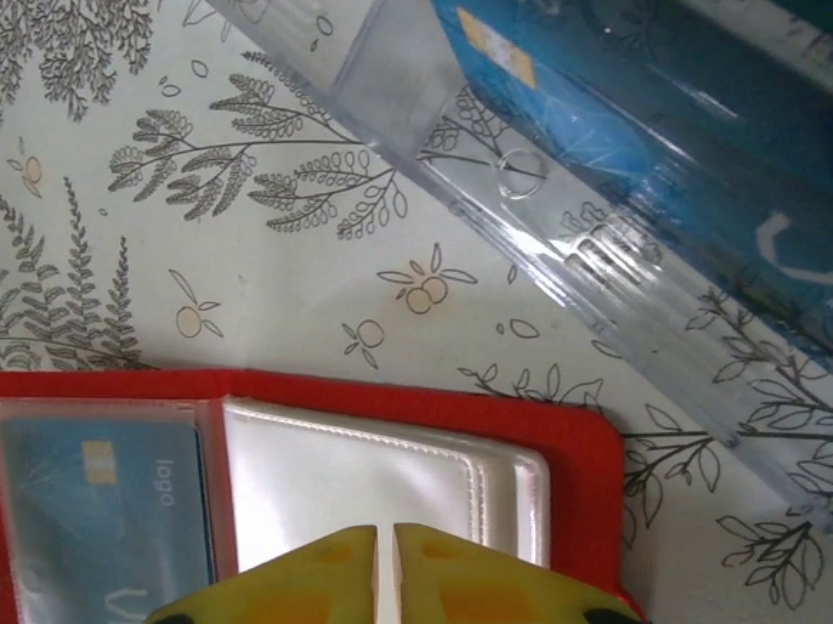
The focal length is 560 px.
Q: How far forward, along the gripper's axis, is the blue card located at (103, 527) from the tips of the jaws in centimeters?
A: Approx. 3.5cm.
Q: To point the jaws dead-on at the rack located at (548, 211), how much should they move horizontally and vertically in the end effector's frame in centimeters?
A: 2.7cm to the right / 5.2cm up.
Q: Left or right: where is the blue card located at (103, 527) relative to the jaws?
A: Left.
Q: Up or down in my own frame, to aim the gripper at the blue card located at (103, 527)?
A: Down.
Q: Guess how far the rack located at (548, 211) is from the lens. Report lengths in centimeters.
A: Approx. 9.1cm.
